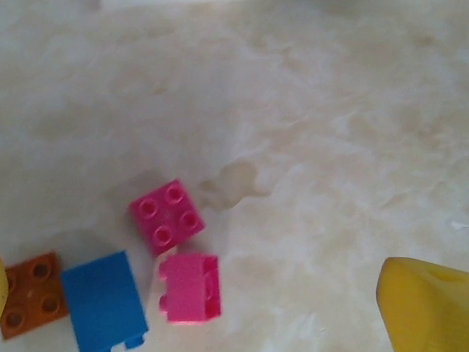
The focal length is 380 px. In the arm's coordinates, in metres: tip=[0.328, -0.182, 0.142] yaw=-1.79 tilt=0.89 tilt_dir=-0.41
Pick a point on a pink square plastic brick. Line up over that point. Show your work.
Pink square plastic brick: at (168, 215)
Going straight down, the gripper lands at: (144, 288)
Offset right in the picture ~ 0.012 m
Offset up in the picture ~ 0.037 m
Picture right, in the arm's axes = (cos(yaw), sin(yaw)) = (cos(-1.79), sin(-1.79)) = (-0.217, -0.976)
Picture up, in the arm's axes = (-sin(yaw), cos(yaw)) = (0.976, -0.217)
Move = offset right * picture right + offset up * picture up = 0.012 * (-0.217, -0.976) + 0.037 * (0.976, -0.217) = (0.034, -0.020) m
New position = tip + move = (0.328, -0.182) + (0.034, -0.020) = (0.362, -0.202) m
Distance to move = sqrt(0.034**2 + (-0.020)**2) = 0.039 m
Lined up to begin with (within 0.02 m)? 0.039 >= 0.02, so no
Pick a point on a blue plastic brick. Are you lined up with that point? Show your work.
Blue plastic brick: at (106, 304)
Going straight down, the gripper lands at: (144, 288)
Offset right in the picture ~ -0.017 m
Offset up in the picture ~ -0.007 m
Picture right, in the arm's axes = (cos(yaw), sin(yaw)) = (cos(-1.79), sin(-1.79)) = (-0.217, -0.976)
Picture up, in the arm's axes = (-sin(yaw), cos(yaw)) = (0.976, -0.217)
Move = offset right * picture right + offset up * picture up = -0.017 * (-0.217, -0.976) + (-0.007) * (0.976, -0.217) = (-0.003, 0.018) m
New position = tip + move = (0.328, -0.182) + (-0.003, 0.018) = (0.325, -0.164) m
Distance to move = sqrt((-0.003)**2 + 0.018**2) = 0.018 m
Lined up (within 0.02 m)? 0.018 < 0.02, so yes
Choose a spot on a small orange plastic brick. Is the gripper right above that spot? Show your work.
Small orange plastic brick: at (33, 293)
Going straight down, the gripper lands at: (144, 288)
Offset right in the picture ~ -0.051 m
Offset up in the picture ~ -0.003 m
Picture right, in the arm's axes = (cos(yaw), sin(yaw)) = (cos(-1.79), sin(-1.79)) = (-0.217, -0.976)
Picture up, in the arm's axes = (-sin(yaw), cos(yaw)) = (0.976, -0.217)
Move = offset right * picture right + offset up * picture up = -0.051 * (-0.217, -0.976) + (-0.003) * (0.976, -0.217) = (0.008, 0.050) m
New position = tip + move = (0.328, -0.182) + (0.008, 0.050) = (0.336, -0.132) m
Distance to move = sqrt(0.008**2 + 0.050**2) = 0.051 m
Lined up (within 0.02 m)? 0.051 >= 0.02, so no
